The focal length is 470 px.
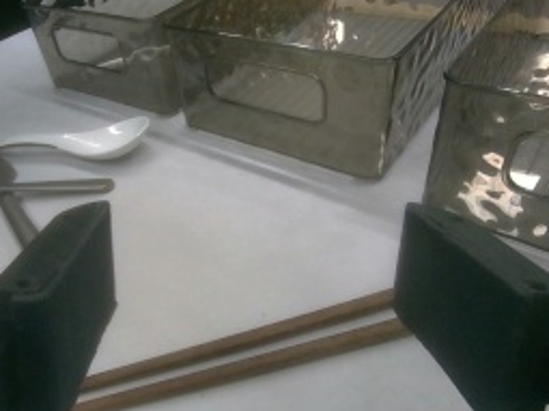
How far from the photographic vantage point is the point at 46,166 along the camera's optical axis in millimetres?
314

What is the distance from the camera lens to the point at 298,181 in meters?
0.289

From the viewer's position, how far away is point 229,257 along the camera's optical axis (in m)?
0.245

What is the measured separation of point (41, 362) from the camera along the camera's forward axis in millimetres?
65

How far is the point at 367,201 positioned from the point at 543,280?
0.653ft

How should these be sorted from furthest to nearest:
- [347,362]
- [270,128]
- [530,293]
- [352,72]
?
[270,128], [352,72], [347,362], [530,293]

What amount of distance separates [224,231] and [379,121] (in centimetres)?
10.2

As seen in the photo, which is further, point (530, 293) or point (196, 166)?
point (196, 166)

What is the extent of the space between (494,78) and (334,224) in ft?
0.480

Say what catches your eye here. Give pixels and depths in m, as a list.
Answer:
- brown chopsticks (244,343): 0.203 m

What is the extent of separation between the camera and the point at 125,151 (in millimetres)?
306

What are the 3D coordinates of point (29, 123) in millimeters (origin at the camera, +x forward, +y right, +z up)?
(361, -202, 68)

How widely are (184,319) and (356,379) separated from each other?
0.262ft

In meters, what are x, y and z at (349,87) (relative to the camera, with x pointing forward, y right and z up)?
(0.250, 0.038, 0.062)

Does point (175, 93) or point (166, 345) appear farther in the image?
point (175, 93)

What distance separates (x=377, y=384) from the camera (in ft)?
0.630

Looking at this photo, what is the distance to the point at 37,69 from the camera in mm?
441

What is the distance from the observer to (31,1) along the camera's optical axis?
369 mm
